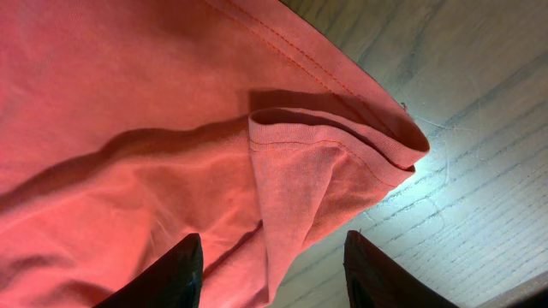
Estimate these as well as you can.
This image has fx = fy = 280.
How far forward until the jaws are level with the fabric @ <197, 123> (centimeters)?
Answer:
7.9
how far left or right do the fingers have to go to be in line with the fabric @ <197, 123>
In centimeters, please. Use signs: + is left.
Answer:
4.3
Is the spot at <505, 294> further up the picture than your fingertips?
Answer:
no
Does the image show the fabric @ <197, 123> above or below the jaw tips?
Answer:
above
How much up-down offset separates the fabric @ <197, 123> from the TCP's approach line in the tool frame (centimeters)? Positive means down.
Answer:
-2.0
